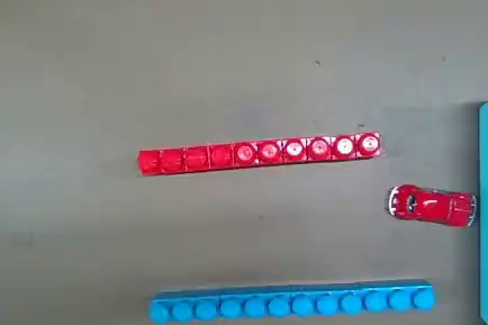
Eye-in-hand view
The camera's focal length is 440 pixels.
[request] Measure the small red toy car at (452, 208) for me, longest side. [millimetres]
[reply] 113
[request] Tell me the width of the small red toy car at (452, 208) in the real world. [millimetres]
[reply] 44
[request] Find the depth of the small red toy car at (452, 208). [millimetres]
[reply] 574
